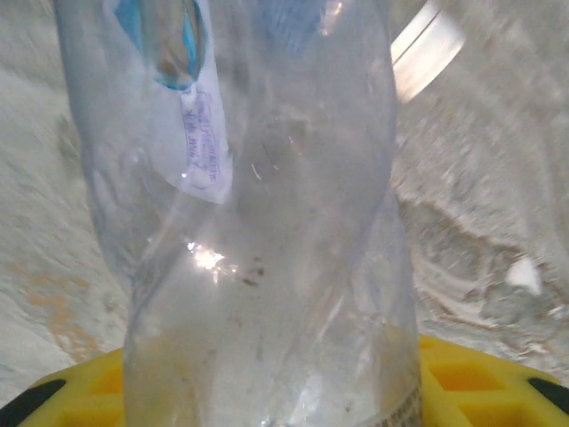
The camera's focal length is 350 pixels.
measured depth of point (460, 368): 6.9 cm.
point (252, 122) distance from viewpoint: 15.3 cm.
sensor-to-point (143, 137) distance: 14.2 cm.
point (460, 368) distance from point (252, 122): 12.1 cm.
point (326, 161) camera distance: 15.9 cm.
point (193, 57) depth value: 14.9 cm.
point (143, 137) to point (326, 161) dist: 7.9 cm.
